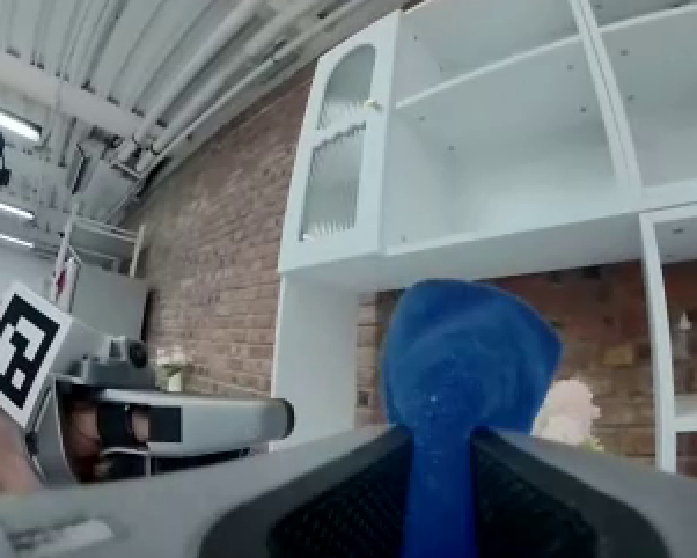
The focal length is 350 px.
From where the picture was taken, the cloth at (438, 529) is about 9.9cm away.
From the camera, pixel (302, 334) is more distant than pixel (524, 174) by 14.7cm.
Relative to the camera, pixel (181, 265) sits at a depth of 222.5cm.
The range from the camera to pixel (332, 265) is 71.4cm.
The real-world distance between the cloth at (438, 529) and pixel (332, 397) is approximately 80.1cm.
